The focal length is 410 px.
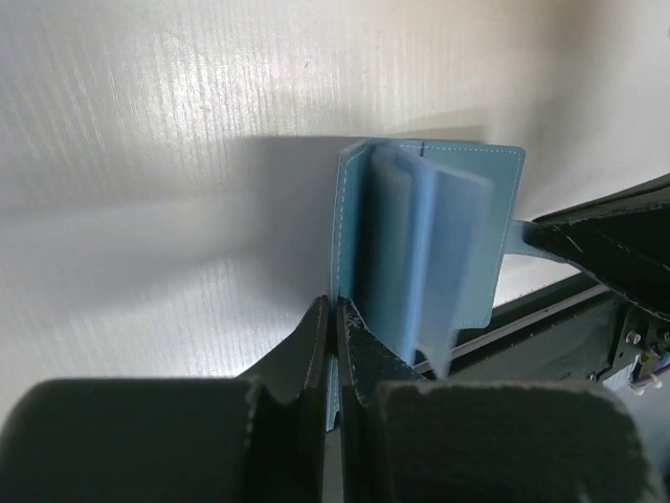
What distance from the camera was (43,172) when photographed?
134 mm

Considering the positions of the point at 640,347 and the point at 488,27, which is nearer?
the point at 488,27

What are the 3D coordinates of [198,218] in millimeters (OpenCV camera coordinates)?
(-53, -17, 163)

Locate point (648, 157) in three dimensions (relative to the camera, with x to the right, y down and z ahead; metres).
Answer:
(0.239, -0.078, 0.310)

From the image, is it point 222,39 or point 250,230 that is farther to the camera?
point 250,230

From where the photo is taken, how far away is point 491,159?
19.3 cm

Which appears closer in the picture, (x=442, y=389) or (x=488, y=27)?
(x=442, y=389)

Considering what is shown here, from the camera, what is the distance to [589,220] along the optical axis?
0.216 meters

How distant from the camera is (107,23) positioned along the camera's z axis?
12.7 cm

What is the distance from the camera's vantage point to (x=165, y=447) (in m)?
0.031

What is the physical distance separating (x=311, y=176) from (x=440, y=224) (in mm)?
59

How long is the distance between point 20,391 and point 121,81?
12.0cm

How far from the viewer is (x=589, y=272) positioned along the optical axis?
22.5cm

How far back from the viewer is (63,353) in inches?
6.19

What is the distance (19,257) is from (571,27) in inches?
11.13

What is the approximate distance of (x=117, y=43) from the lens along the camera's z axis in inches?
5.14

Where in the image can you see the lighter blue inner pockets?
(429, 250)
